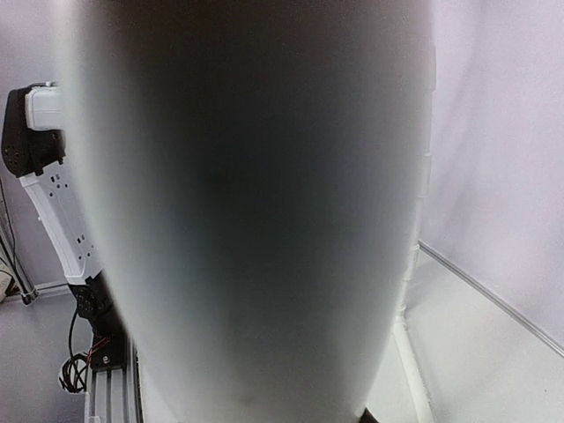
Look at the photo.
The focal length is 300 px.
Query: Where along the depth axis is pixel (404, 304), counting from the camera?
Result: Depth: 56.6 centimeters.
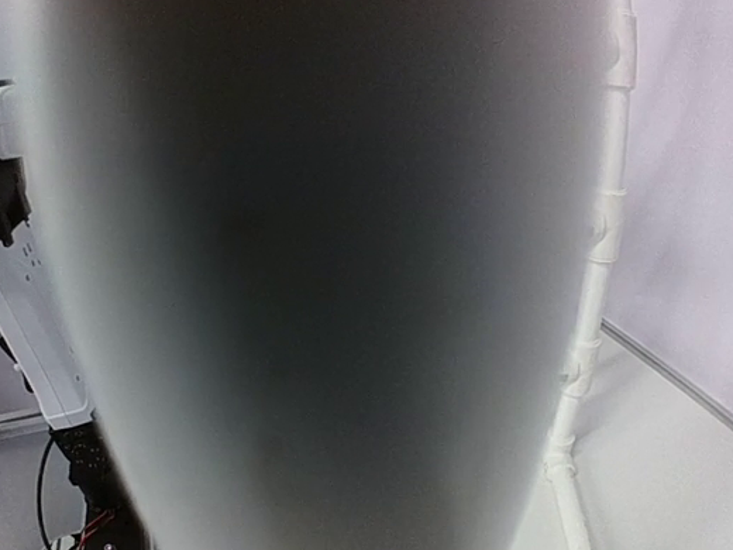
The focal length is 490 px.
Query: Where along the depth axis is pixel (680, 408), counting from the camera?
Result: Depth: 55.7 centimeters.
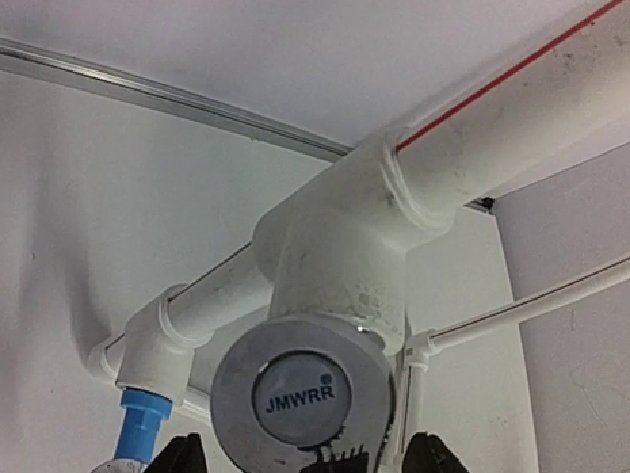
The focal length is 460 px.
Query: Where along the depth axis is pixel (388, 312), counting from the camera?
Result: Depth: 13.0 centimeters.
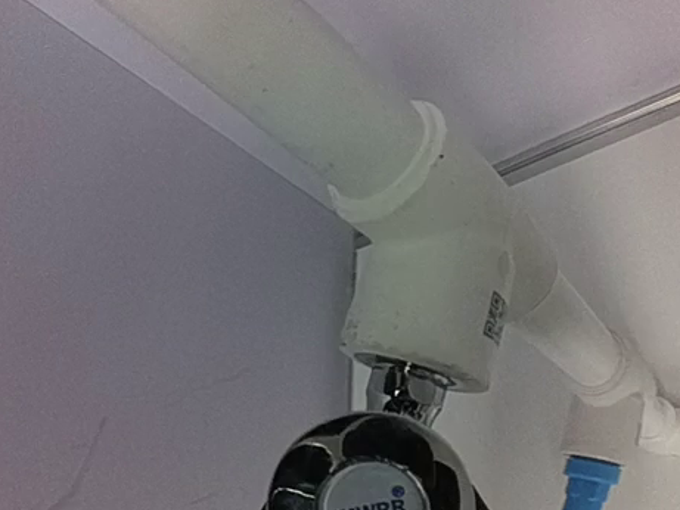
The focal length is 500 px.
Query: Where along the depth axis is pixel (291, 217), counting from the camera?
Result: Depth: 57.5 centimeters.
